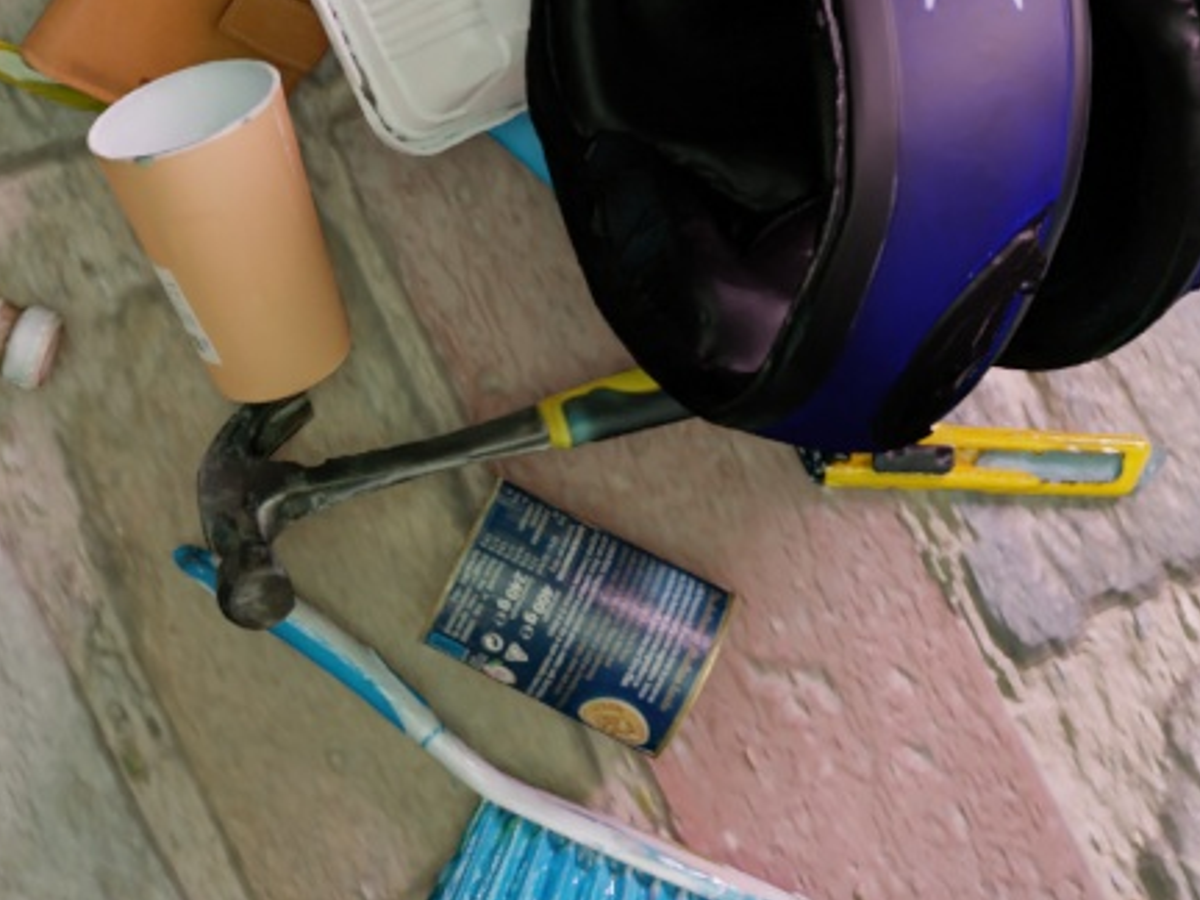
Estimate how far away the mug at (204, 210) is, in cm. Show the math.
Opposite edges: (171, 73), (294, 397)
Actual span across the line of sight ≈ 13.8 cm
Span in pixels = √((294 - 171)² + (397 - 73)²) = 347 px
Focal length ≈ 2550 px
Distance = focal length · actual span / span in pixels = 2550 · 13.8 / 347 = 101.4 cm
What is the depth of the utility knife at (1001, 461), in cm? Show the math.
Opposite edges: (810, 456), (1145, 470)
Actual span across the line of sight ≈ 14.1 cm
Span in pixels = √((1145 - 810)² + (470 - 456)²) = 335 px
Distance = focal length · actual span / span in pixels = 2550 · 14.1 / 335 = 107.3 cm
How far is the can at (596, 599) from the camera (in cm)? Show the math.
Opposite edges: (458, 561), (703, 681)
Actual span across the line of sight ≈ 11.1 cm
Span in pixels = √((703 - 458)² + (681 - 561)²) = 273 px
Distance = focal length · actual span / span in pixels = 2550 · 11.1 / 273 = 103.7 cm
